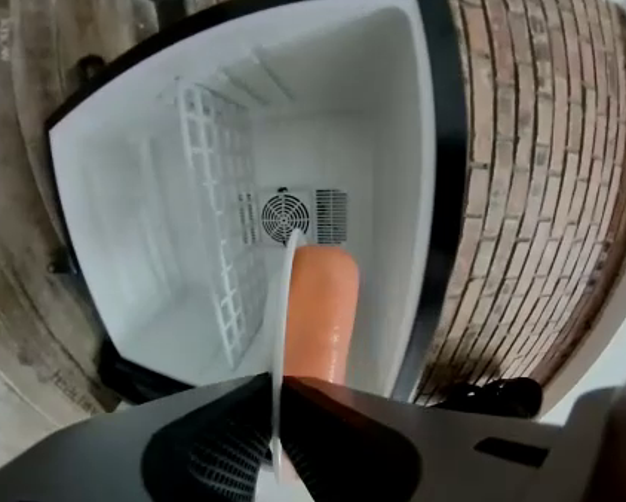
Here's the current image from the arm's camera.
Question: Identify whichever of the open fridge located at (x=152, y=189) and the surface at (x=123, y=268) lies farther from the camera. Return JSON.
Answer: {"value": "open fridge located at (x=152, y=189)"}

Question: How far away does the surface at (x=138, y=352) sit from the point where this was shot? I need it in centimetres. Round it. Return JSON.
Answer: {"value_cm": 27}

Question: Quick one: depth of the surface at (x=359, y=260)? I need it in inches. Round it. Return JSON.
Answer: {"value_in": 15}

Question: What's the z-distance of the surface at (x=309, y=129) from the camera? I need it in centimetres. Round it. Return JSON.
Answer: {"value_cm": 32}

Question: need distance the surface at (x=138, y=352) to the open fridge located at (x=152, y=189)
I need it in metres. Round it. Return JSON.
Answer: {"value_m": 0.30}

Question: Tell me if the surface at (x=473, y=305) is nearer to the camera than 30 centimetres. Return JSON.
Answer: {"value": false}

